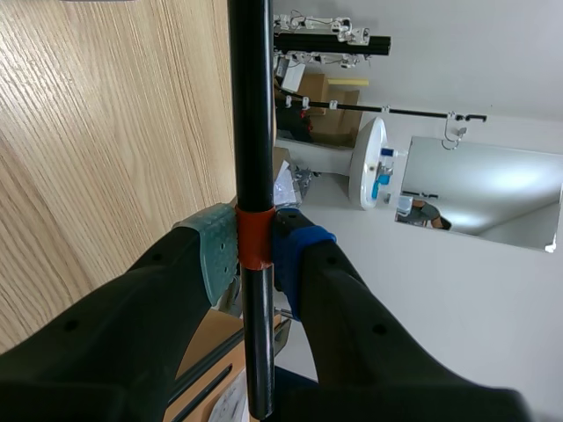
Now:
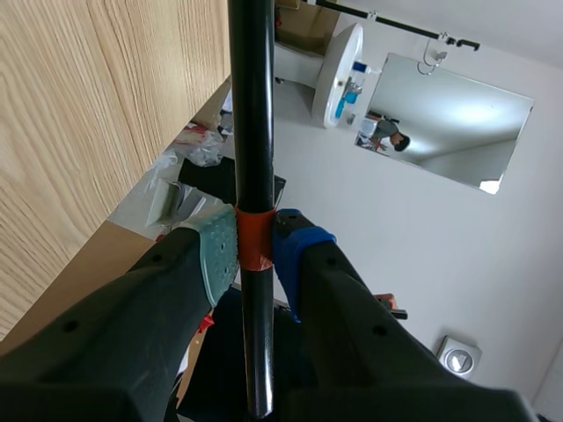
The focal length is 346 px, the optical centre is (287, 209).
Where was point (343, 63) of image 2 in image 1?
[370, 151]
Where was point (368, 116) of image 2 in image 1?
[404, 194]
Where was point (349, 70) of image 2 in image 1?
[378, 156]
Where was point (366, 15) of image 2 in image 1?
[380, 109]
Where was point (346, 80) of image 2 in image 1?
[376, 165]
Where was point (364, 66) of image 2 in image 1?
[391, 150]
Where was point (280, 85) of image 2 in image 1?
[318, 178]
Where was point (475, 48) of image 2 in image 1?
[483, 120]
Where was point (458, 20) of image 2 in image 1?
[469, 100]
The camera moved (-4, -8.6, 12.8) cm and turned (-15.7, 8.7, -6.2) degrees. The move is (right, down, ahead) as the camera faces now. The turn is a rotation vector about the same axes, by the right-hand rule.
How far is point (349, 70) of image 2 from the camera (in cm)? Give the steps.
Same point in image 1: (378, 156)
Lens distortion: small
Corrected for the turn = (378, 156) rotated by (15.7, -8.7, 6.2) degrees = (339, 64)
Disparity in x = 339 - 349 = -10 px
Pixels from centre = 339 - 287 = 52 px
Depth = (focal length * move right - pixels from centre * move ahead) / disparity = (346 * (-4) - 52 * 12.8) / (-10) = (-1384 - 665.6) / (-10) = -2049.6 / (-10) = 205.0 cm
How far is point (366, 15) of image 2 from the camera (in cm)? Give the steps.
Same point in image 1: (380, 109)
Lens distortion: small
Corrected for the turn = (380, 109) rotated by (15.7, -8.7, 6.2) degrees = (350, 9)
Disparity in x = 350 - 366 = -16 px
Pixels from centre = 350 - 287 = 63 px
Depth = (focal length * move right - pixels from centre * move ahead) / disparity = (346 * (-4) - 63 * 12.8) / (-16) = (-1384 - 806.4) / (-16) = -2190.4 / (-16) = 136.9 cm
